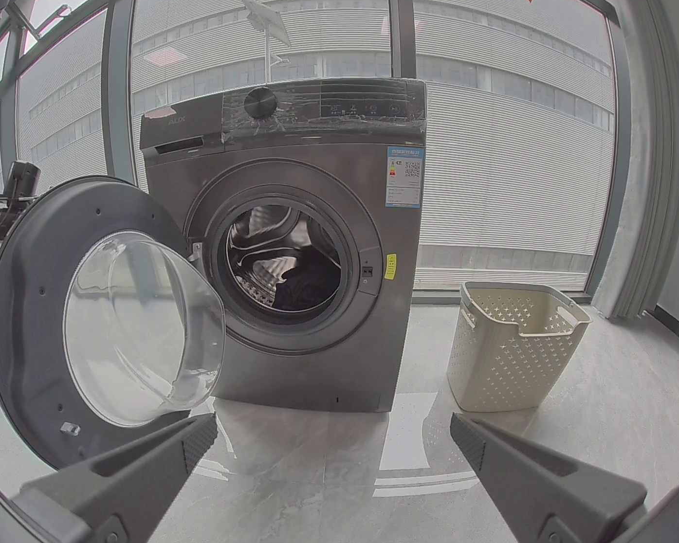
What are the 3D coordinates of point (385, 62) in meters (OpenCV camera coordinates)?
(0.218, -0.965, 0.969)

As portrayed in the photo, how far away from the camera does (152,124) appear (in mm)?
411

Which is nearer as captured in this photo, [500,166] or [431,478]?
[431,478]

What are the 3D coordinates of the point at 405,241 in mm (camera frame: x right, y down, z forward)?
(130, -61, 492)

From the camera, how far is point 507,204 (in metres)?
1.122

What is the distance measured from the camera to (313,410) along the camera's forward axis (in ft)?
2.297

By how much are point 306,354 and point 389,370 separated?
0.714 feet

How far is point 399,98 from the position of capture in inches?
15.35

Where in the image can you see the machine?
[298, 248]

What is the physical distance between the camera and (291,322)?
0.605 metres

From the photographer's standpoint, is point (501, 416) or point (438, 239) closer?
point (501, 416)

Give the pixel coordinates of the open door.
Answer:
(94,326)

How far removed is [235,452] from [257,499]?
0.498 ft

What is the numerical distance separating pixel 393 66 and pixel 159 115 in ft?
3.098

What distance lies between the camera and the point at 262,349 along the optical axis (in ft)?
2.019

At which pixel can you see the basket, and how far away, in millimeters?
[510, 344], 566 millimeters

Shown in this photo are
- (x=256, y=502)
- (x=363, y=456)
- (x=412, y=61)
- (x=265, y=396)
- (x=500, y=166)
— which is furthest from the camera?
(x=500, y=166)

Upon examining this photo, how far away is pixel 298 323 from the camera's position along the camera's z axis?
1.938 feet

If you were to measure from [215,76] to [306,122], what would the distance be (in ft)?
3.448

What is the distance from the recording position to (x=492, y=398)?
64.3 cm
